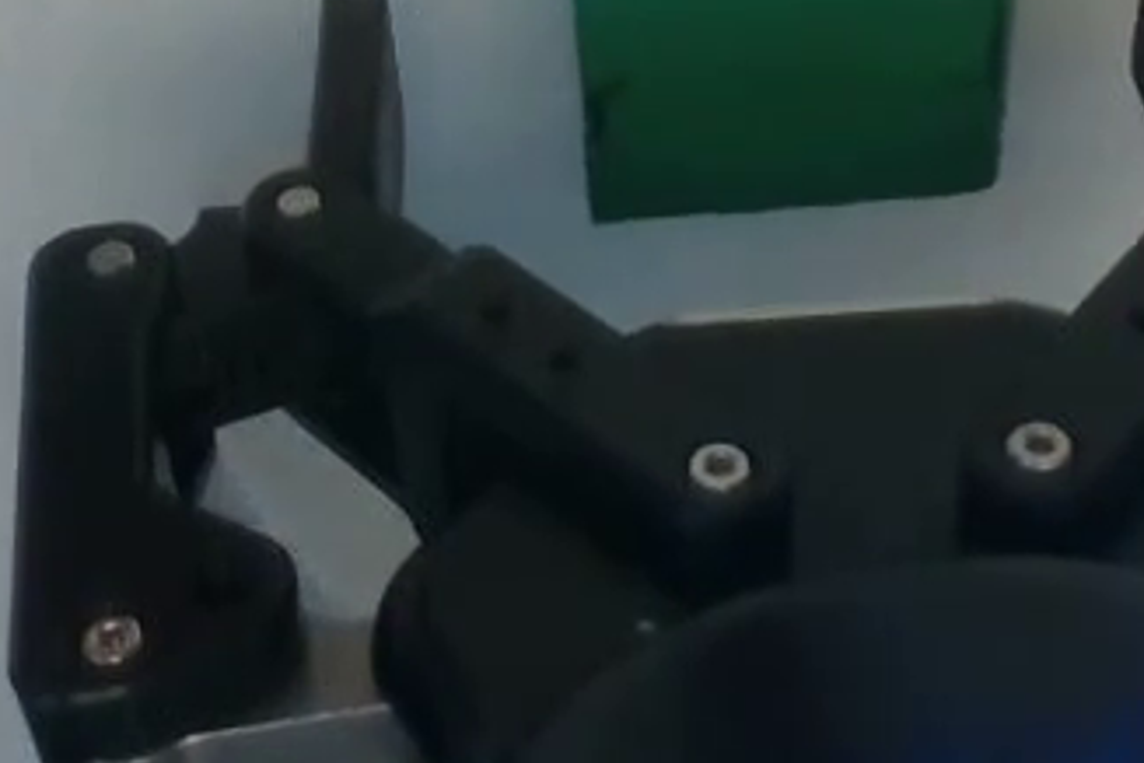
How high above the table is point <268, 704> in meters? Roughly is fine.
Its height is 0.15 metres.

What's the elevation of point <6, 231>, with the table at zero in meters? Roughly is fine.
Its height is 0.00 metres.

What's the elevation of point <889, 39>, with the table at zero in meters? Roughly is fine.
Its height is 0.05 metres.

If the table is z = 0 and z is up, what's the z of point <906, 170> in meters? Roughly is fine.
It's 0.05 metres up.

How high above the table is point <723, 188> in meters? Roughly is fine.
It's 0.05 metres up.

